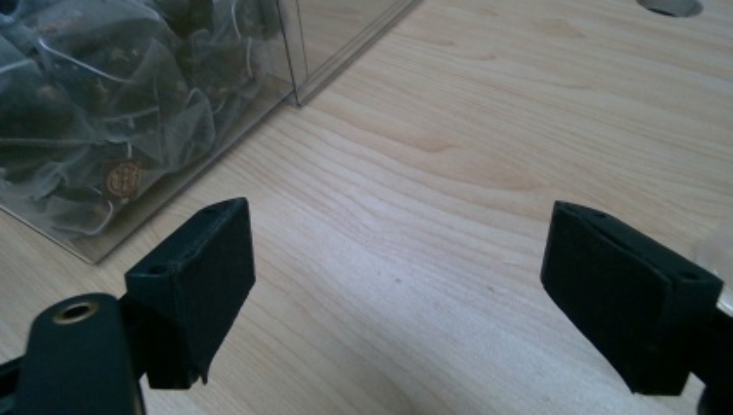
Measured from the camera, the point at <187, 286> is 2.6 inches away.
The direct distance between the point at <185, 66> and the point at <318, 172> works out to 3.2 inches.
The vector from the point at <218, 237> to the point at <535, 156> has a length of 7.3 inches.
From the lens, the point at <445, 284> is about 6.5 inches away.
